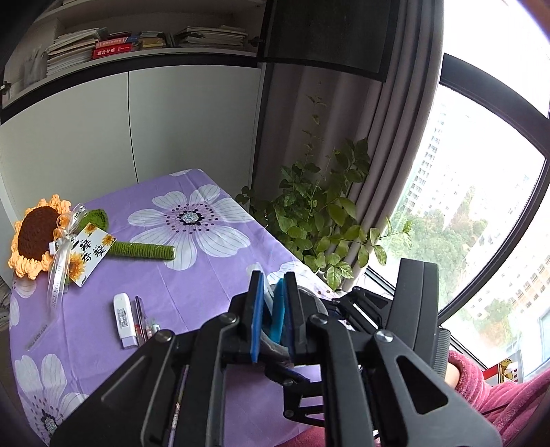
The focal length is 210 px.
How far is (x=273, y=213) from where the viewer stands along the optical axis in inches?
26.31

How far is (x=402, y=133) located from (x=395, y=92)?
129 mm

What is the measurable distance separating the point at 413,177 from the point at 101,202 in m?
0.981

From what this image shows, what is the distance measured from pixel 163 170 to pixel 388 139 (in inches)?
30.63

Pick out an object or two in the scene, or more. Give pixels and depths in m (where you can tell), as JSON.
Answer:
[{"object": "leafy plant", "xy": [320, 220], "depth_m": 0.677}, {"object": "blue pen", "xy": [278, 309], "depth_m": 0.120}, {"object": "crochet sunflower", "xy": [36, 237]}]

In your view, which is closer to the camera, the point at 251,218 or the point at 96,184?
the point at 251,218

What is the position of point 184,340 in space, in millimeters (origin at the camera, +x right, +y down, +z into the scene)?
(-36, 45, 68)

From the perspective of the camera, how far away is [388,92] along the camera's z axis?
1.567ft

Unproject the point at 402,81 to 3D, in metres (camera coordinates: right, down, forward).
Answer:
(0.369, -0.418, 0.426)

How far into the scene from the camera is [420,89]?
1.329ft

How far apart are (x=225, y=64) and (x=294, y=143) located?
1.414ft

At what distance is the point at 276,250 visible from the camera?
361mm

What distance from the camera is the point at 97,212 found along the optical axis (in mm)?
317

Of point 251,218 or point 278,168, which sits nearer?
point 251,218

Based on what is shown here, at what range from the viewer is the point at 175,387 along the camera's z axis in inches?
1.92

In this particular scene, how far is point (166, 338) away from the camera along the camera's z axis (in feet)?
0.205

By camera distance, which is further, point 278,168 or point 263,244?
point 278,168

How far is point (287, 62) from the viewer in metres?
0.589
